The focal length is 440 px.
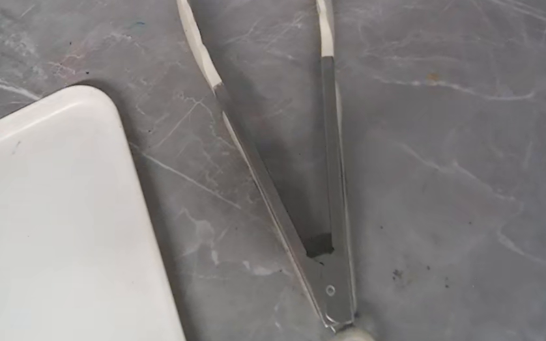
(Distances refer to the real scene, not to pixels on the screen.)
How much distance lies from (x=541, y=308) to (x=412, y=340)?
0.061m

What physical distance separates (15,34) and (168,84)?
0.145 metres

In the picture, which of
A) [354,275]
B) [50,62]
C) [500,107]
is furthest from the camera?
[50,62]

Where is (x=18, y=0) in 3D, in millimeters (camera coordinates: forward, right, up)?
(326, -213, 135)

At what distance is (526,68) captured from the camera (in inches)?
11.09

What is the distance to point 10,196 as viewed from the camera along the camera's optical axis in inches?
10.75

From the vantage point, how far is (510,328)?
24.5cm

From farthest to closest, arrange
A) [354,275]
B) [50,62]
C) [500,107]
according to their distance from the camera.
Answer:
[50,62] > [500,107] > [354,275]

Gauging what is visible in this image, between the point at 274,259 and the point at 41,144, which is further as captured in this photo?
the point at 41,144

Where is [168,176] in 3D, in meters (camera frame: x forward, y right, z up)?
(0.274, -0.067, -0.003)

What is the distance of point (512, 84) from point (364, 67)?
79mm

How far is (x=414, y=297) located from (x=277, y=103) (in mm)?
125

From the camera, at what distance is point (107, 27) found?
31.1 cm

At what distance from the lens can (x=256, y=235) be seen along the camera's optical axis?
0.263 meters

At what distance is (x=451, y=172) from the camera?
10.53 inches

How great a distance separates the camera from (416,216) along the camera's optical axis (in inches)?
10.31

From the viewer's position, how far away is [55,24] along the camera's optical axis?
0.316 m

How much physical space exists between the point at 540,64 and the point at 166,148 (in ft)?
0.728

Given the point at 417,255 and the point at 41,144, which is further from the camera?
the point at 41,144

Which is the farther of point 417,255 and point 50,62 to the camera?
point 50,62

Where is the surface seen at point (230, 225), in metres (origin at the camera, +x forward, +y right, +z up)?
(0.265, -0.026, -0.030)

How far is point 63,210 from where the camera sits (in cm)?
26.8

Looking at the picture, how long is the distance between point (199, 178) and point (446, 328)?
14.7 centimetres
